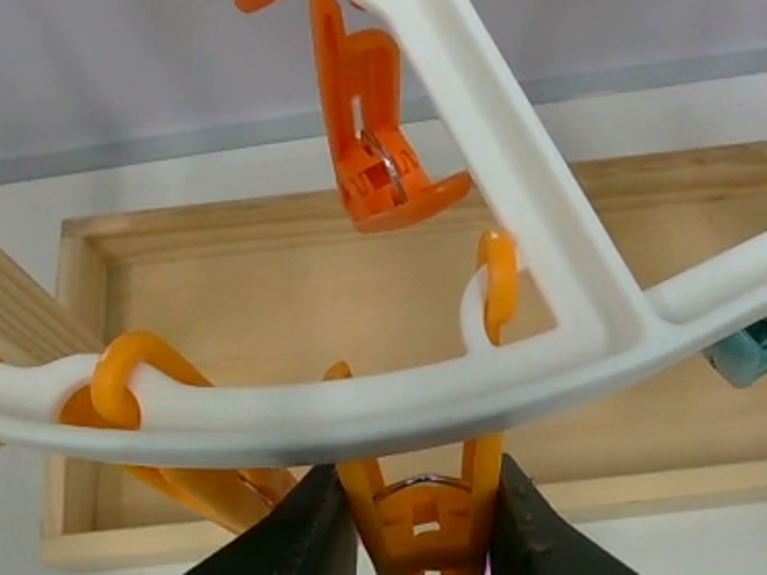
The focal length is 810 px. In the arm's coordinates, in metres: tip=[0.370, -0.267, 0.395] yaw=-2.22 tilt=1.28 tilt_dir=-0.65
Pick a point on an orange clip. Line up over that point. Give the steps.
Orange clip: pixel (394, 512)
Where the gripper would land: (417, 473)
Error right in the picture ~ -0.003 m
Error up in the picture ~ -0.012 m
Picture right, in the arm's axes = (cos(yaw), sin(yaw)) = (cos(-2.22), sin(-2.22)) = (-0.605, -0.797)
Picture up, in the arm's axes = (-sin(yaw), cos(yaw)) = (0.797, -0.605)
Move = error right * picture right + error up * picture up = -0.003 * (-0.605, -0.797) + (-0.012) * (0.797, -0.605) = (-0.008, 0.010) m
Goal = tip + move = (0.370, -0.267) + (-0.008, 0.010) = (0.362, -0.257) m
Distance to move = sqrt((-0.008)**2 + 0.010**2) = 0.013 m
Lined up already (within 0.02 m)? 0.013 < 0.02, so yes
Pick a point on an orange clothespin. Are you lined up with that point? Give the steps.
Orange clothespin: pixel (386, 188)
Where the gripper would land: (417, 473)
Error right in the picture ~ -0.007 m
Error up in the picture ~ 0.064 m
Picture right, in the arm's axes = (cos(yaw), sin(yaw)) = (cos(-2.22), sin(-2.22)) = (-0.605, -0.797)
Picture up, in the arm's axes = (-sin(yaw), cos(yaw)) = (0.797, -0.605)
Move = error right * picture right + error up * picture up = -0.007 * (-0.605, -0.797) + 0.064 * (0.797, -0.605) = (0.055, -0.033) m
Goal = tip + move = (0.370, -0.267) + (0.055, -0.033) = (0.425, -0.300) m
Distance to move = sqrt(0.055**2 + (-0.033)**2) = 0.064 m
Lined up (within 0.02 m)? 0.064 >= 0.02, so no
